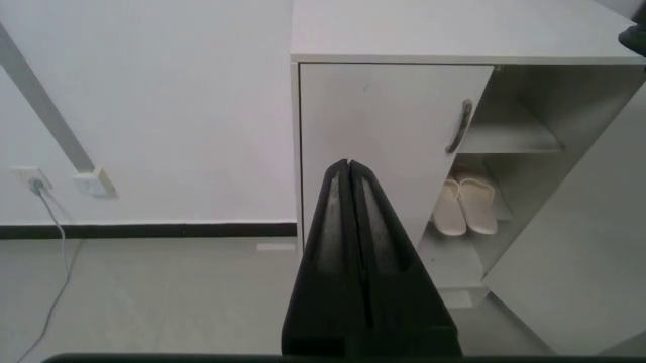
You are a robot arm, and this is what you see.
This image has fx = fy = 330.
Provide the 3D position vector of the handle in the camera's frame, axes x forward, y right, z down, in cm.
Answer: 50.7, 22.7, -12.3
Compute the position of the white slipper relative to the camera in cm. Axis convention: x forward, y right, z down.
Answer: 89.7, 42.5, 2.8
